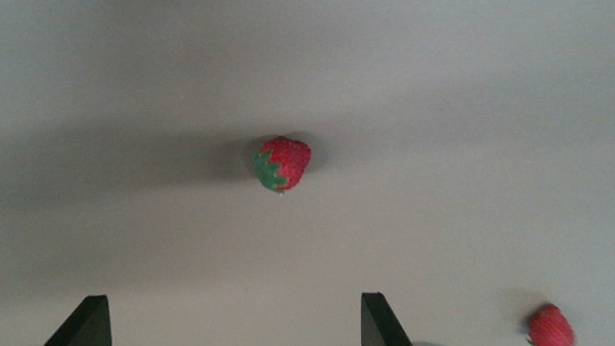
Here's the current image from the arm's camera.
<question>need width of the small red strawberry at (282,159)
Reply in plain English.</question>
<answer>Just about 2.9 centimeters.</answer>
